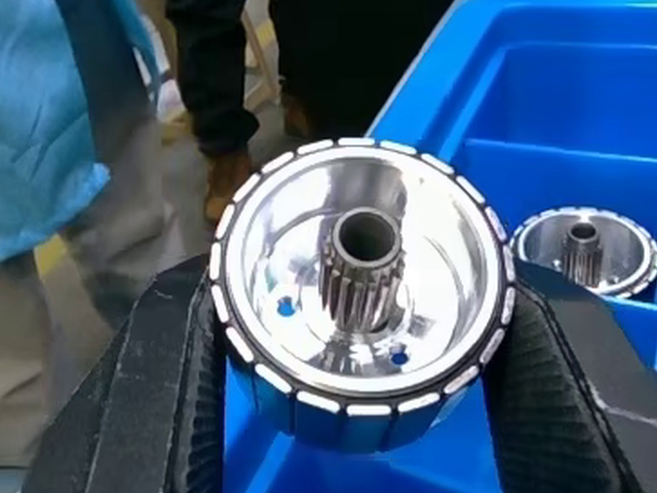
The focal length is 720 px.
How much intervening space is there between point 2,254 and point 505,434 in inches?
22.10

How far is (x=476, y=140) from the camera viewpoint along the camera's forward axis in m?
0.201

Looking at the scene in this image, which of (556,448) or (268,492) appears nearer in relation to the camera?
(556,448)

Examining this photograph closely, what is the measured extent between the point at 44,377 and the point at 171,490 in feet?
2.384

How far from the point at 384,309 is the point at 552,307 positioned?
18mm

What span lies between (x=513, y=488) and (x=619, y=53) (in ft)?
0.542

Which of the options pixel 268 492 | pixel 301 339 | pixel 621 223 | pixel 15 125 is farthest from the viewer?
pixel 15 125

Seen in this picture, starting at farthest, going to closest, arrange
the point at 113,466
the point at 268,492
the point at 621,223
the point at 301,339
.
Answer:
the point at 621,223 > the point at 268,492 > the point at 301,339 > the point at 113,466

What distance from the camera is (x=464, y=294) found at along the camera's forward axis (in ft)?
0.283

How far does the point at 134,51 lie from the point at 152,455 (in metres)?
0.668

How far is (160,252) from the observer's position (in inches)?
33.67

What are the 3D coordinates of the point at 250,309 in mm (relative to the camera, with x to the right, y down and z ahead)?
(-9, 7, 81)

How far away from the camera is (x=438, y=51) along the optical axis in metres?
0.213

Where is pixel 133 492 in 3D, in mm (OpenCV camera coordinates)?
(-16, 20, 59)

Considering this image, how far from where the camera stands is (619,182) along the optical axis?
186 millimetres

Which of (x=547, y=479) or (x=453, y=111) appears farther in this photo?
(x=453, y=111)

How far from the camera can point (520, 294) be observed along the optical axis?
0.085 meters

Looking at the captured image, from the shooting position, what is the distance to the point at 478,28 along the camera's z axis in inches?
8.56

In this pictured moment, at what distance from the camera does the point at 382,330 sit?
84 mm

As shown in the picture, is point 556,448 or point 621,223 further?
point 621,223

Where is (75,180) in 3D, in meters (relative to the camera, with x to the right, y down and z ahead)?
(-0.218, -0.056, 0.593)

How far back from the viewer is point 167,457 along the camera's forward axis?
6.1 cm
